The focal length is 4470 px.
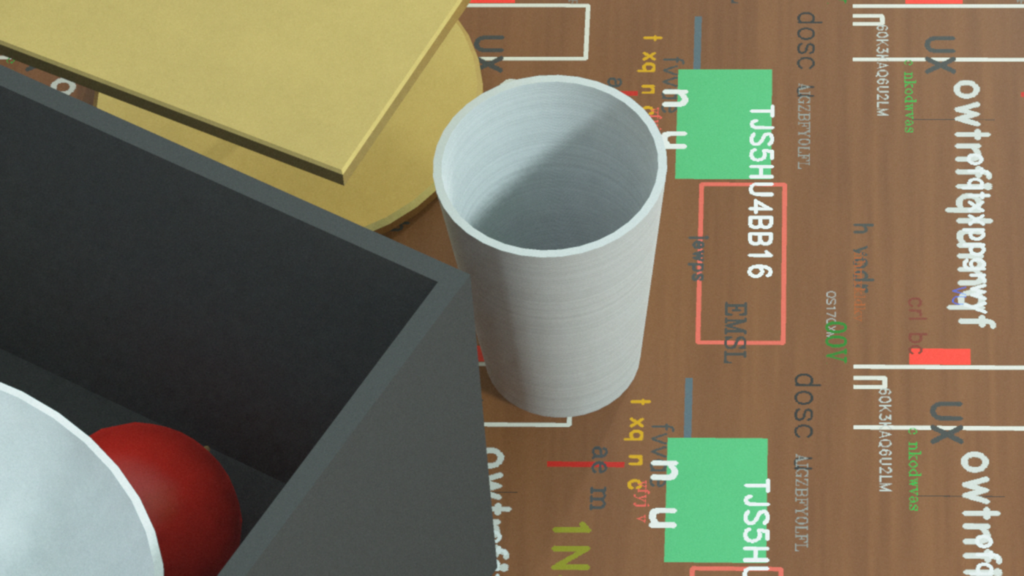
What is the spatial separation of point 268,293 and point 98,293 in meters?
0.091

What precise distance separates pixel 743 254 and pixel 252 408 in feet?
0.670

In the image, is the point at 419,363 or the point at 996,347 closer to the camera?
the point at 419,363

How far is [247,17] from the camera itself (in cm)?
153.5

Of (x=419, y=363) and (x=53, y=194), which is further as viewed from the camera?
(x=53, y=194)

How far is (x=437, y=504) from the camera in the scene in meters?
1.502

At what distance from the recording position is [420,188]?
167.7 cm

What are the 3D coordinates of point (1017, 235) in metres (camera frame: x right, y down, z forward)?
(0.187, -0.020, 1.660)

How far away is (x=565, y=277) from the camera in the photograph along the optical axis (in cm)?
153.6

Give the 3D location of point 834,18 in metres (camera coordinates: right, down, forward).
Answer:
(0.125, -0.104, 1.728)

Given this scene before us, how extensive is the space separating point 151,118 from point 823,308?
269 mm

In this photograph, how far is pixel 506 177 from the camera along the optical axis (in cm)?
159.9

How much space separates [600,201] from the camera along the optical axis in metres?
1.608

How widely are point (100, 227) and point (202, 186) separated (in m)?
0.071

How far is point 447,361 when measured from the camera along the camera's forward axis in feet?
4.785

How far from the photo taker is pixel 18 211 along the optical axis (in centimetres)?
156.3

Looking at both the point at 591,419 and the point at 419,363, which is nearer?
the point at 419,363

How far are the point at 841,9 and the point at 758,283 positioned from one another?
13.7 cm

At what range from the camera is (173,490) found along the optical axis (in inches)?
59.94

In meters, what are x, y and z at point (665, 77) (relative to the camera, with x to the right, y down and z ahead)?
(0.059, -0.081, 1.714)

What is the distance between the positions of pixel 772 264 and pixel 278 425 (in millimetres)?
205
